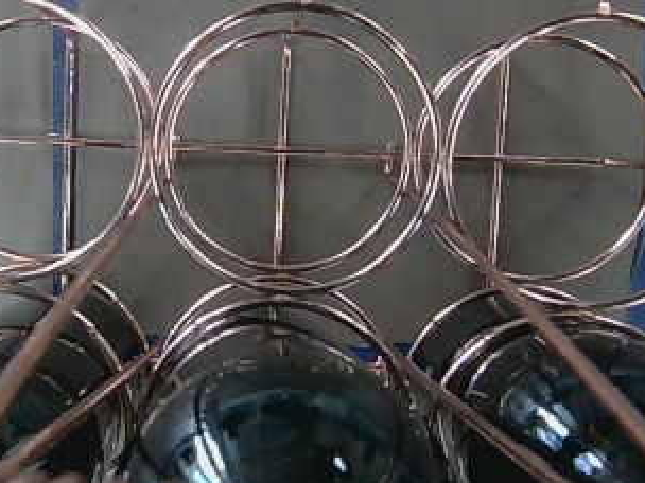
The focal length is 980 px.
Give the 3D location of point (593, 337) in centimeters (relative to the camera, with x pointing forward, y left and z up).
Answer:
(27.2, -7.3, -2.6)

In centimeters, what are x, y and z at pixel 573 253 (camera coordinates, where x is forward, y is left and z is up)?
(41.4, -10.3, -0.5)

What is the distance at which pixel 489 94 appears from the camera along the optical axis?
406 millimetres

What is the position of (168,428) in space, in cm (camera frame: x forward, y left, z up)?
(19.9, 3.2, -3.9)

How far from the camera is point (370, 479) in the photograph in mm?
186

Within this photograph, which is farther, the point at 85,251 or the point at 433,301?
the point at 433,301

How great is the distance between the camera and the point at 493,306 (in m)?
0.36

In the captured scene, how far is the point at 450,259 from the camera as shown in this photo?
0.41m

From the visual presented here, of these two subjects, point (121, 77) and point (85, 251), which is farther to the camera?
point (121, 77)

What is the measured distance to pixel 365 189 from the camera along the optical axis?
1.336 feet

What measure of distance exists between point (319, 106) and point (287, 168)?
28 millimetres

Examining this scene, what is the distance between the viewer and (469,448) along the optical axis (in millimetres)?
280

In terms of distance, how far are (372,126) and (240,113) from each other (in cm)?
5.4

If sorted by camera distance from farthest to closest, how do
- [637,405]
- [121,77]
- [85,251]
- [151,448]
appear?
1. [121,77]
2. [85,251]
3. [637,405]
4. [151,448]

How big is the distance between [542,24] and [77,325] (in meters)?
0.22

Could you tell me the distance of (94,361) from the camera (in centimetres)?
29.5

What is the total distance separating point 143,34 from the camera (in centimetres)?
39.6

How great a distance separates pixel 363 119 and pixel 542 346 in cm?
15.7

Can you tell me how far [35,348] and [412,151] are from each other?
0.20 m

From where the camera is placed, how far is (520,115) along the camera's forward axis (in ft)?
1.34

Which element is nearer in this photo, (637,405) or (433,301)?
(637,405)

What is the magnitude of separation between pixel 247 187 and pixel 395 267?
70 millimetres

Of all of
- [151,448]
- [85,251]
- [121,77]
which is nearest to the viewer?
[151,448]
